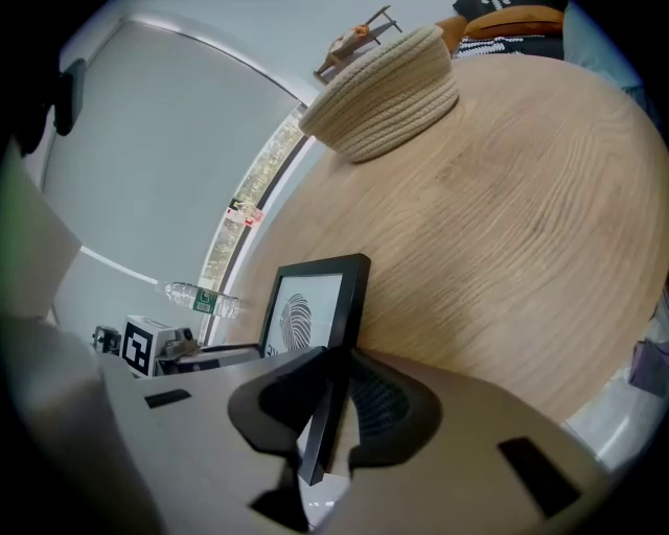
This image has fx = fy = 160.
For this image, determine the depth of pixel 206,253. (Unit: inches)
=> Approx. 42.6 inches.
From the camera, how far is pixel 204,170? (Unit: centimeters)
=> Approx. 83.2 centimeters.
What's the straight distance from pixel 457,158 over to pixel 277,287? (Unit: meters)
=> Approx. 0.244 meters.
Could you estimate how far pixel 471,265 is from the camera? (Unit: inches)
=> Approx. 2.9 inches.
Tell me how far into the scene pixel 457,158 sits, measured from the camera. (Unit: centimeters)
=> Approx. 9.7 centimeters.
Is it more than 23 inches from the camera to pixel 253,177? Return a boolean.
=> True
